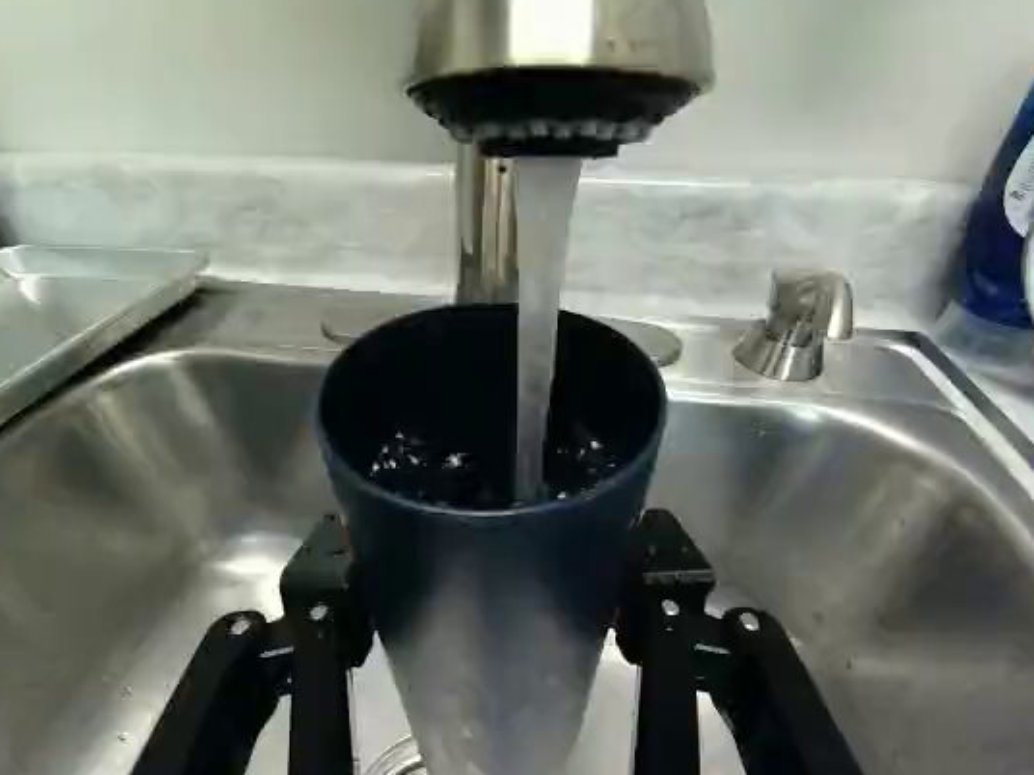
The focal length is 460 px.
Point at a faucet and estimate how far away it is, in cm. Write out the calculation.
Position in the image: (791, 338)
Opposite edges: (773, 377), (829, 271)
Span in pixels = √((829 - 773)² + (377 - 271)²) = 120 px
Real span ≈ 7.2 cm
Distance = focal length × real span / span in pixels = 460 × 7.2 / 120 = 27.6 cm
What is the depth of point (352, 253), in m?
0.40
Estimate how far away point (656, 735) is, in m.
0.09
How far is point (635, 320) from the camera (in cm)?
35.6
